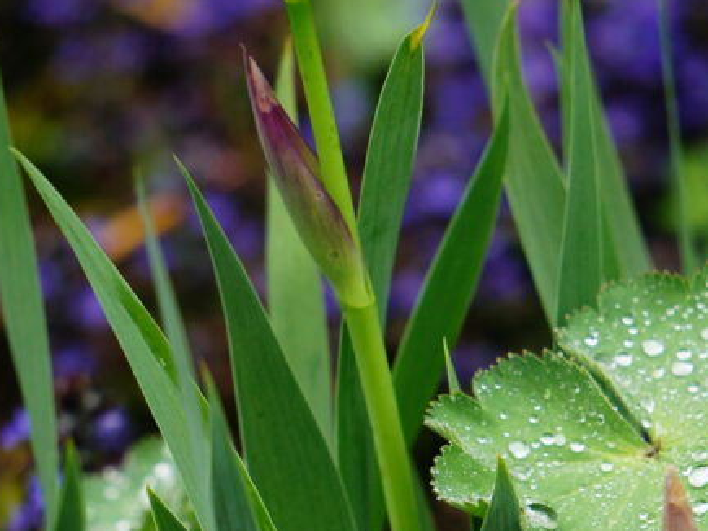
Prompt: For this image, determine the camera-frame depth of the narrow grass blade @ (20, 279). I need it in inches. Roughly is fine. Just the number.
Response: 17

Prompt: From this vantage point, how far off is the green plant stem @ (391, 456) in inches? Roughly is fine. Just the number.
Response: 16

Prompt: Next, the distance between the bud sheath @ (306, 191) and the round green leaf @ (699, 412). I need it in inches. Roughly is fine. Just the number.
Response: 4

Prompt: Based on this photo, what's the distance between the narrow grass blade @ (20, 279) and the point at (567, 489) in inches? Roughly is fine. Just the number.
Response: 5

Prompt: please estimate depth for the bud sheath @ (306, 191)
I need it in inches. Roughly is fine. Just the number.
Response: 14

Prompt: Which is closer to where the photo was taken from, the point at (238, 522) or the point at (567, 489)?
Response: point at (238, 522)

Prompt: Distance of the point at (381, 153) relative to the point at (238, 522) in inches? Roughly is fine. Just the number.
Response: 4

